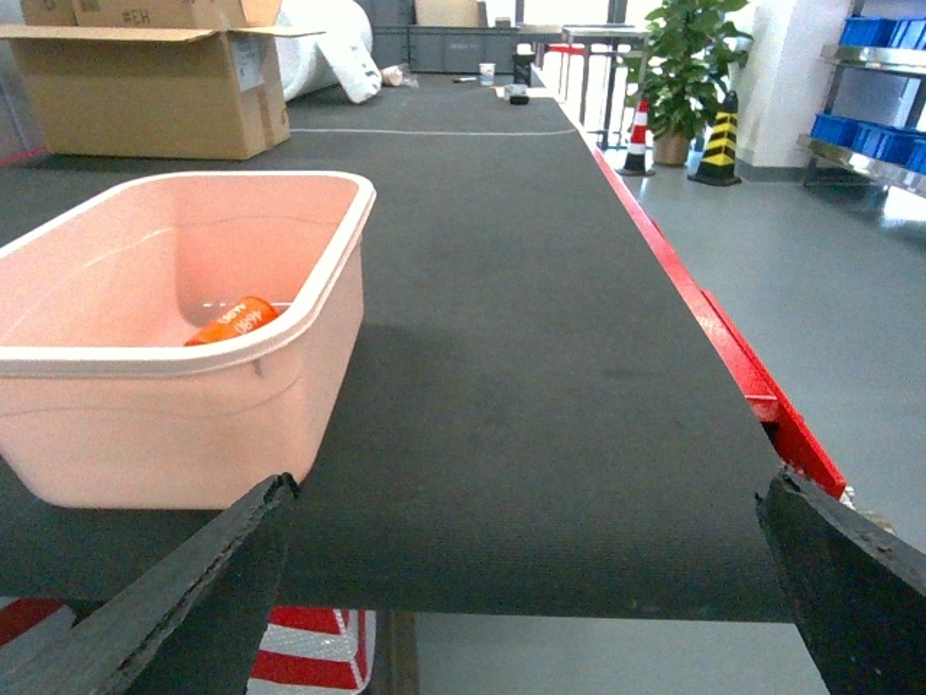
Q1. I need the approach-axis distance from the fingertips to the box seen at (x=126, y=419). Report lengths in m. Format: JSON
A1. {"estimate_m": 0.180}

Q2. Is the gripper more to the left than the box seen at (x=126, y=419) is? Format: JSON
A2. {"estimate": false}

